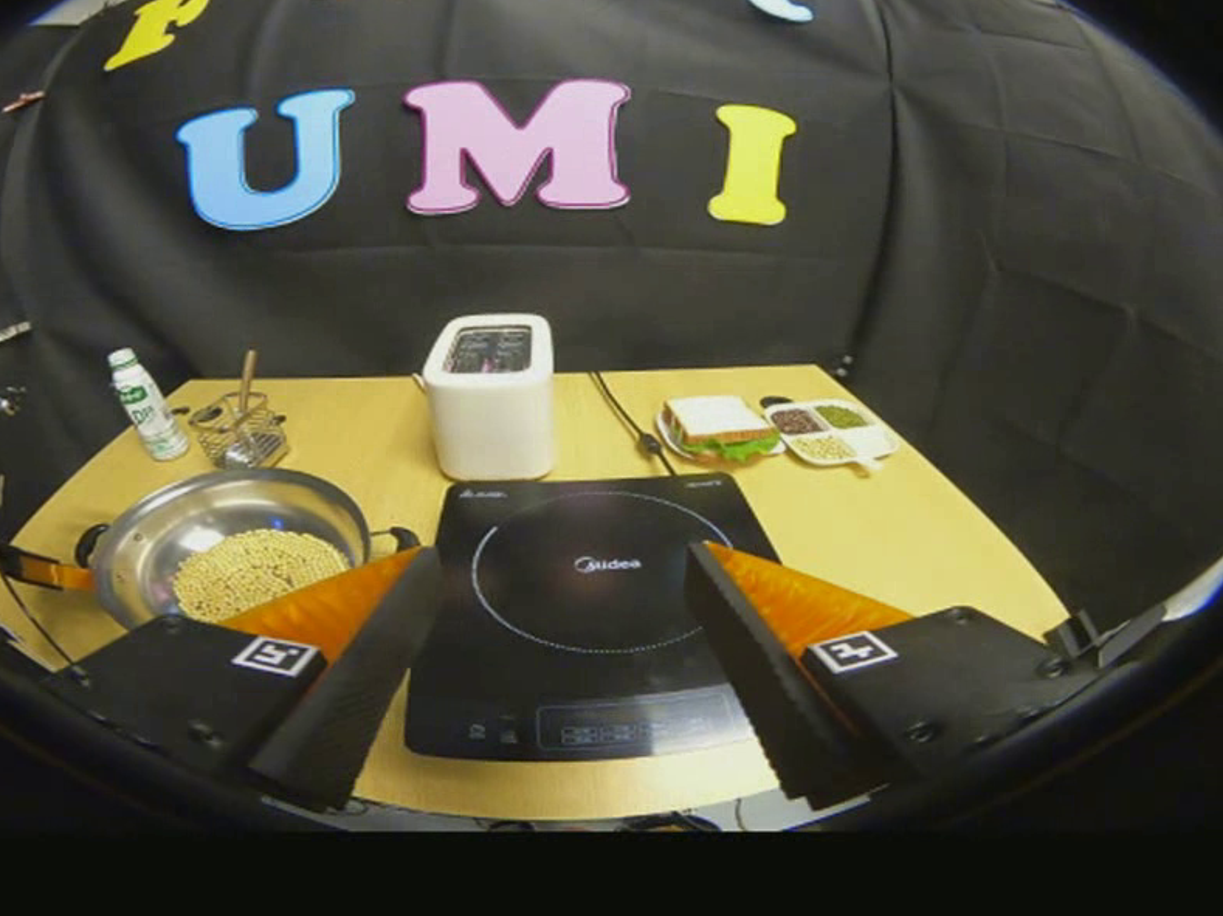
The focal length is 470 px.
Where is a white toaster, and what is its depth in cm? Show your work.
Position in the image: (487, 371)
Opposite edges: (429, 399), (553, 395)
Apparent size = √((553 - 429)² + (399 - 395)²) = 124 px
True size ≈ 11.5 cm
Distance = focal length · true size / apparent size = 470 · 11.5 / 124 = 43.6 cm
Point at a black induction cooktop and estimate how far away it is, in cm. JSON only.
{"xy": [563, 673], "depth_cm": 23.2}
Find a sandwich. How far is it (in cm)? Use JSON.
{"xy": [721, 433], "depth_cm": 49.2}
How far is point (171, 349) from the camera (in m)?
0.681
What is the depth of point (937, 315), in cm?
71.0
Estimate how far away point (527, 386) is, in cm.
42.2
